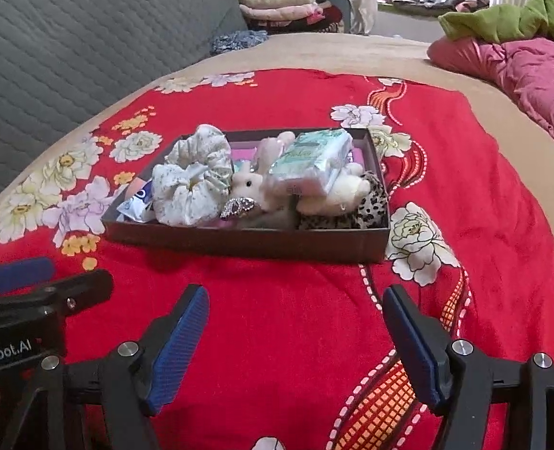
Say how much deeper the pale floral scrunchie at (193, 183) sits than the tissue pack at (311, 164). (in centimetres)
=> 4.5 cm
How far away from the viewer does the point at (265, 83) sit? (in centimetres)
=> 66.0 cm
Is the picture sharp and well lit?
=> It is lit well enough to see everything, but it looks a bit soft and grainy.
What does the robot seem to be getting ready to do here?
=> It seems to be about to pick up or sort the small items in front of it.
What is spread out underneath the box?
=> A red floral cloth
